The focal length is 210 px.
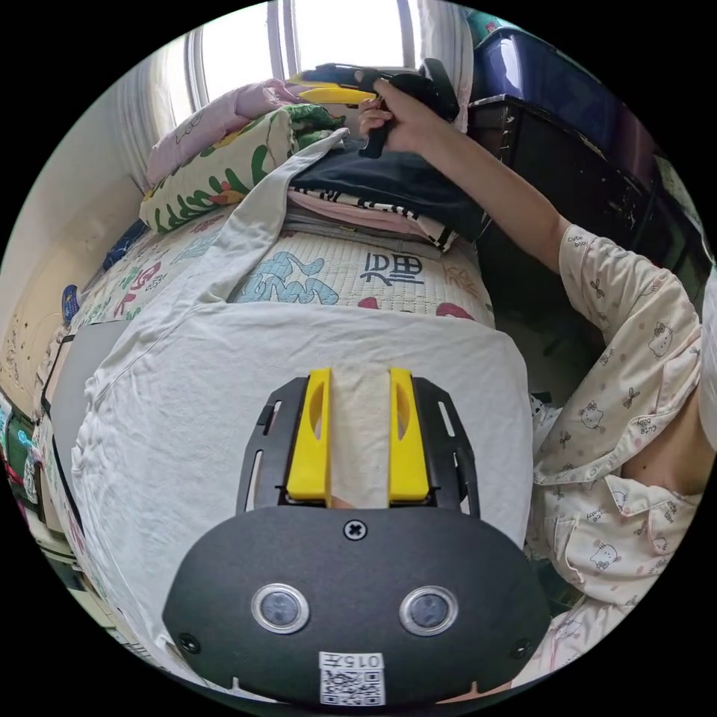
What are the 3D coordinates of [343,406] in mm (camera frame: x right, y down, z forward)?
(-20, 45, 231)

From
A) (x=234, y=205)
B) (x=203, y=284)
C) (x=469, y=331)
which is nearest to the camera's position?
(x=469, y=331)

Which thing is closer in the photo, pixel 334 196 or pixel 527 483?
pixel 527 483

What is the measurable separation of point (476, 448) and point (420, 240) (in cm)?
40.1

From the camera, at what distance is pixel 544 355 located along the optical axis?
41.92 inches

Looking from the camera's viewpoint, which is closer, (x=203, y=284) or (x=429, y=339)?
(x=429, y=339)

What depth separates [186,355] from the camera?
0.264 m

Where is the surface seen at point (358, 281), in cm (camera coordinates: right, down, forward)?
(-0.6, -15.0, 35.9)

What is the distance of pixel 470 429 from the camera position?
8.48 inches

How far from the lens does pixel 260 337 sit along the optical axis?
0.910ft

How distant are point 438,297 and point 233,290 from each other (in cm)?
39.7

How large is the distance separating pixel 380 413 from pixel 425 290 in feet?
0.785

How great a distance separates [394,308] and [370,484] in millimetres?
252

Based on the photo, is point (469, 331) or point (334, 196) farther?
point (334, 196)

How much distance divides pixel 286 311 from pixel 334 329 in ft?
0.282

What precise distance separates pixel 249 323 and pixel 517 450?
1.330ft

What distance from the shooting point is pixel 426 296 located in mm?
340

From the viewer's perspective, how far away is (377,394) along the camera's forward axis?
23.8cm

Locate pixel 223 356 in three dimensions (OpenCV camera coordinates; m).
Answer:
(-0.198, -0.013, 0.263)

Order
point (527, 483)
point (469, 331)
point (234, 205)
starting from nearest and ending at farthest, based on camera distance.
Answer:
1. point (527, 483)
2. point (469, 331)
3. point (234, 205)

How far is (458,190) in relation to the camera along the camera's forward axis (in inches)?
14.12

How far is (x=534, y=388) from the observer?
0.963 m

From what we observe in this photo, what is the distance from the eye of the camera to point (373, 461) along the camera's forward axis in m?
0.202
